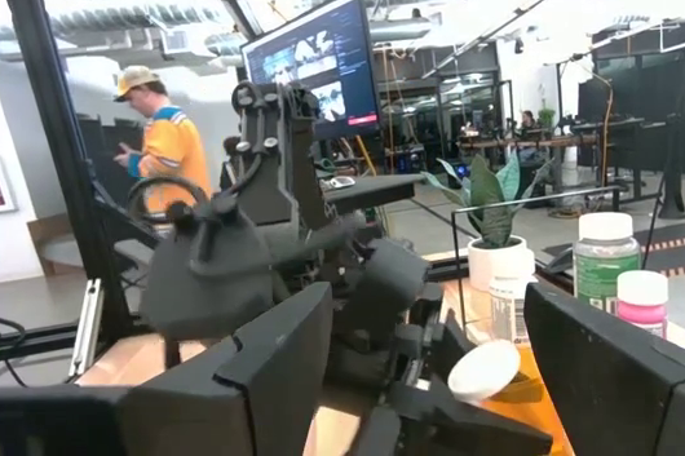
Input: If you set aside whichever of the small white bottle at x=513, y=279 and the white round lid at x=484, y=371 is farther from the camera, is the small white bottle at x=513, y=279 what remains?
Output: No.
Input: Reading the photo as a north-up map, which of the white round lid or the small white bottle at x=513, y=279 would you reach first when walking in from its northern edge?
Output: The small white bottle.
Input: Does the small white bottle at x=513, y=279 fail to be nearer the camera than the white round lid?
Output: Yes.
